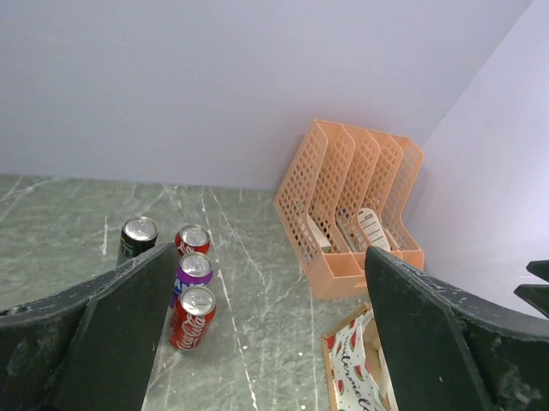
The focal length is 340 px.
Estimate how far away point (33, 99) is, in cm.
62.3
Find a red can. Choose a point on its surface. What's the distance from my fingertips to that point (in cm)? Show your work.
Where the fingertips would meet: pixel (276, 250), depth ≈ 14.9 cm
Red can: pixel (195, 304), depth ≈ 51.2 cm
Forward = object depth - fingertip depth = 51.2 - 14.9 = 36.3 cm
Right of the fingertips ≈ -12.1 cm
Down from the fingertips ≈ 12.9 cm
Straight-line distance = √(forward² + right² + down²) = √(36.3² + (-12.1)² + 12.9²) = 40.4 cm
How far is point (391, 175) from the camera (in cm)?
88.9
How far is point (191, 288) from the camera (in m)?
0.53
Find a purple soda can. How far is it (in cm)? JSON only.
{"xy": [195, 271], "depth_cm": 55.9}
